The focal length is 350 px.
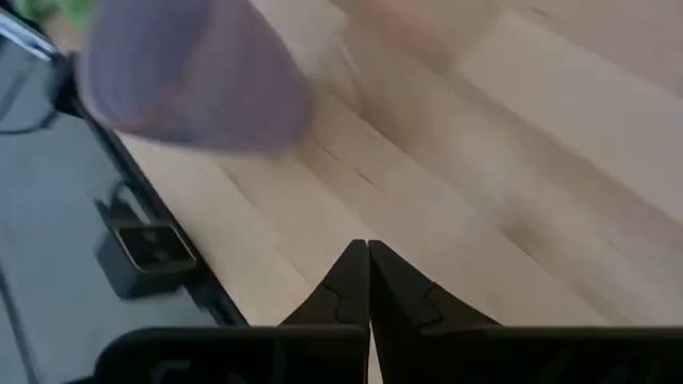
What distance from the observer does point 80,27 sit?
0.314 meters

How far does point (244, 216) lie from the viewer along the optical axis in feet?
0.778

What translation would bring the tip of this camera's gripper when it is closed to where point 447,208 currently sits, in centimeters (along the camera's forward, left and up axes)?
(7.3, -4.7, 1.1)

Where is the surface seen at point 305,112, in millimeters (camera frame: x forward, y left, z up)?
(224, 22, 54)

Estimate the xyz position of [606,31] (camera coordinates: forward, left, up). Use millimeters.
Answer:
(162, -127, 78)

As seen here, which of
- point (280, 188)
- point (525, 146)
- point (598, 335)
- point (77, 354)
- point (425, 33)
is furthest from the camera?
point (77, 354)

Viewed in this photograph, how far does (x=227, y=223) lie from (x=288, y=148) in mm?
69

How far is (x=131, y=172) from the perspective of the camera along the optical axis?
0.293 metres

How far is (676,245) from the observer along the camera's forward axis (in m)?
0.143

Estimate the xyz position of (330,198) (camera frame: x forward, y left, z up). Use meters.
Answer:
(0.212, 0.006, -0.002)

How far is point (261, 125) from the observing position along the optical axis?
0.630 ft

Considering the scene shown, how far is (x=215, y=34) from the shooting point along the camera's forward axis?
0.448 ft

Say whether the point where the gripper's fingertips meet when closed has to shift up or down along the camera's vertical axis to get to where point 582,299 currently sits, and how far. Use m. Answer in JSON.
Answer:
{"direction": "down", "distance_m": 0.028}

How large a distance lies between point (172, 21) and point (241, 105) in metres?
0.058

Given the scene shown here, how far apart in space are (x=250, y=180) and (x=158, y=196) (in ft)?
0.301

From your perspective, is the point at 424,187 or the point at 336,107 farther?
the point at 336,107

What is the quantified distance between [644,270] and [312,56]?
0.694 ft

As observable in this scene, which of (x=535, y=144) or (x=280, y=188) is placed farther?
(x=280, y=188)

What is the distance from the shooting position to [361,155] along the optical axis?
0.678 ft

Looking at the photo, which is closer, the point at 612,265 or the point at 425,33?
the point at 612,265

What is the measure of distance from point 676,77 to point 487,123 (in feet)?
0.253

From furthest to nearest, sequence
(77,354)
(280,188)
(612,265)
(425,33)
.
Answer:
1. (77,354)
2. (280,188)
3. (425,33)
4. (612,265)

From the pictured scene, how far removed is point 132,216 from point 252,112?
13.9 cm

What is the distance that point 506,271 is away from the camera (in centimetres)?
16.7

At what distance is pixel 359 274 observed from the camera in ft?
0.261

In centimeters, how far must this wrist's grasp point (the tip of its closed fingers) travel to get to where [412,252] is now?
8.4

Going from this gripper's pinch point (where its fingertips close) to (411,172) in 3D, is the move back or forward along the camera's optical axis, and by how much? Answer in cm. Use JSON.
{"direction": "forward", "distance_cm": 8.4}
